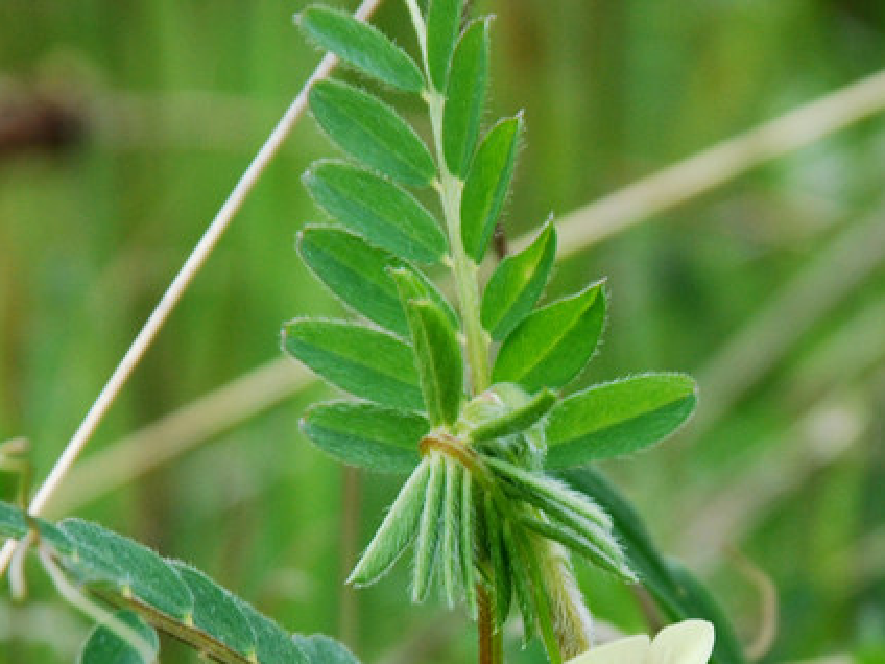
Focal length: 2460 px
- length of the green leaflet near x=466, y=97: 0.015m
